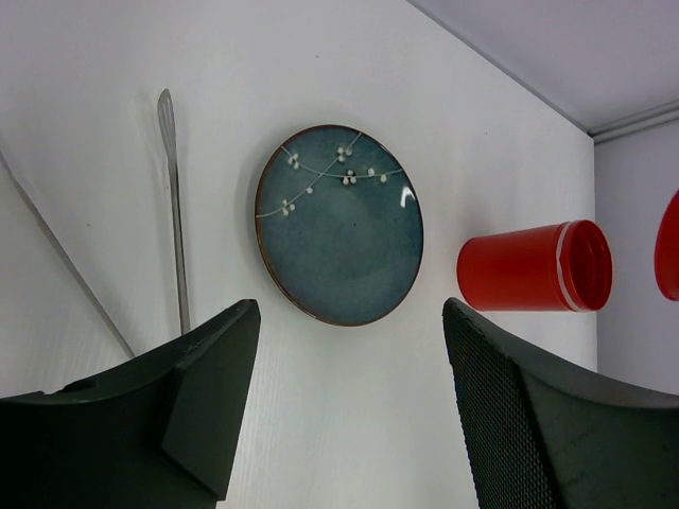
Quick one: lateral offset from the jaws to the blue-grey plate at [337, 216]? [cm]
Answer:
left by 1.1
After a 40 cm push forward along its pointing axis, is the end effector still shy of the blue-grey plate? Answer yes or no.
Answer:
no
